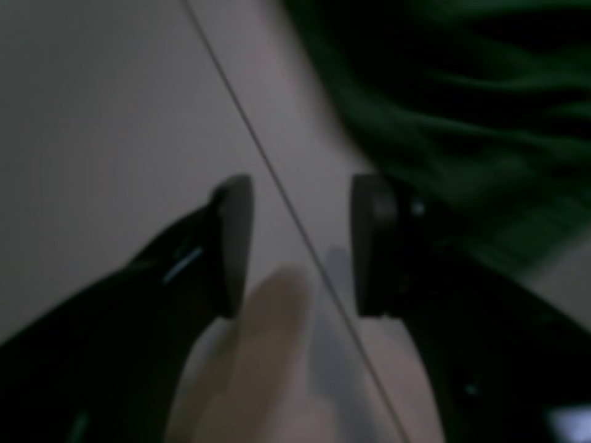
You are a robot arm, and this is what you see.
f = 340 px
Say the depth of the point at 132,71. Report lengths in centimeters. 14.2 cm
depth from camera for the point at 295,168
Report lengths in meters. 0.143 m
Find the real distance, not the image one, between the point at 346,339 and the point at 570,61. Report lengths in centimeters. 17.3 cm
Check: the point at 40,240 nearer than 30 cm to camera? yes
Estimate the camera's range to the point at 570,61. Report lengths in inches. 6.2 in
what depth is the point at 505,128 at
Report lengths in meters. 0.152 m
